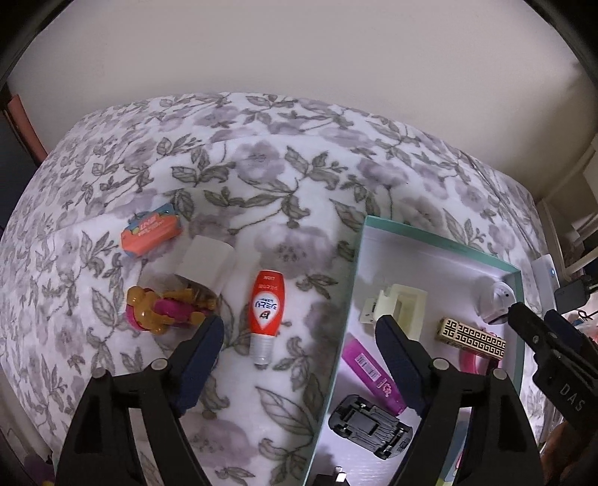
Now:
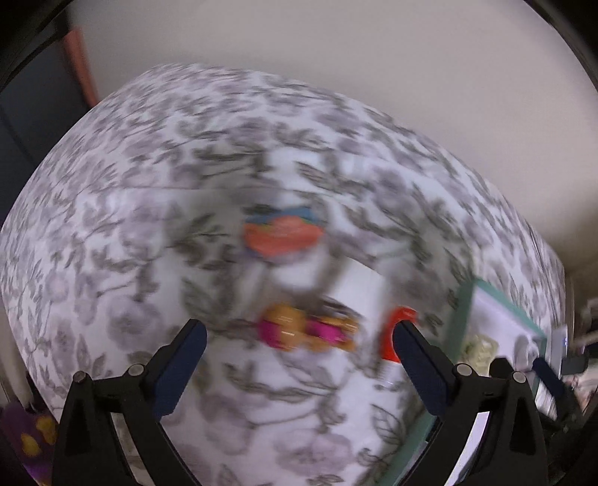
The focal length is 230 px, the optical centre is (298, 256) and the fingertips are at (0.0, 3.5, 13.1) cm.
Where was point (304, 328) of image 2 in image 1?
[154, 306]
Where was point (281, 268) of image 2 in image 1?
[154, 261]
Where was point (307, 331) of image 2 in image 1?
[156, 309]
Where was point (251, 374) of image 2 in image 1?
[140, 359]
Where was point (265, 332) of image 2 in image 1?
[130, 316]
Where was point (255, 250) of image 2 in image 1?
[128, 251]
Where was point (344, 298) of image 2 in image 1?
[185, 273]
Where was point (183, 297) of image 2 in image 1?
[93, 304]
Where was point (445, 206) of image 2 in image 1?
[330, 157]
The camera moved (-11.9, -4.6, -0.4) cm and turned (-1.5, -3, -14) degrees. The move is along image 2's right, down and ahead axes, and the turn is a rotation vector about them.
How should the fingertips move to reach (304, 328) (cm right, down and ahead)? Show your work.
In image 1: (154, 306)
Lens distortion: too large to triangulate
Depth by eye ≈ 16.5 cm
Right of the camera ≈ 0.5 cm
Down from the camera ≈ 5.3 cm
Offset = (right, down, depth) - fingertips = (0.5, 5.3, 16.5) - (0.0, 3.5, 13.1) = (0.5, 1.8, 3.4) cm
Between the fingers? no
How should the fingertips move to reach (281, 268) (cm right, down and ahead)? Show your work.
In image 1: (154, 261)
Lens distortion: too large to triangulate
Depth by eye ≈ 21.4 cm
Right of the camera = (x - centre x) × depth / focal length = (281 - 298) × 21.4 / 230 = -1.6 cm
Down from the camera = (y - centre y) × depth / focal length = (268 - 256) × 21.4 / 230 = 1.1 cm
Offset = (right, down, depth) - fingertips = (-1.6, 1.1, 21.4) - (0.0, 3.5, 13.1) = (-1.6, -2.4, 8.3) cm
Between the fingers? no
